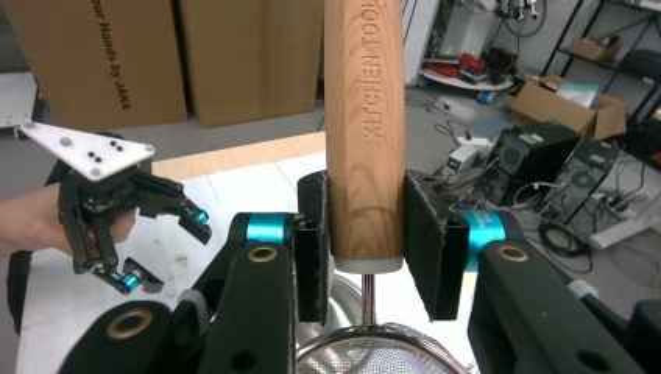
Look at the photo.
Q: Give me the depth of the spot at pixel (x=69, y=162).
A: Its depth is about 0.27 meters.
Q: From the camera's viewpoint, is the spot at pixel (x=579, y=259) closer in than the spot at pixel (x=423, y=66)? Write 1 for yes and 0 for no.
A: 1
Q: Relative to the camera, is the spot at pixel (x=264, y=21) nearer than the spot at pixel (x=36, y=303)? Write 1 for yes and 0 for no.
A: 0
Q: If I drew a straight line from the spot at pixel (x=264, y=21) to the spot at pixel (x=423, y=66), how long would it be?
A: That's roughly 1.58 meters.
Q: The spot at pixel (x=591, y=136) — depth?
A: That's 2.16 meters.
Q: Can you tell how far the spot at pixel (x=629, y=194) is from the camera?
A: 1.90 meters or so.
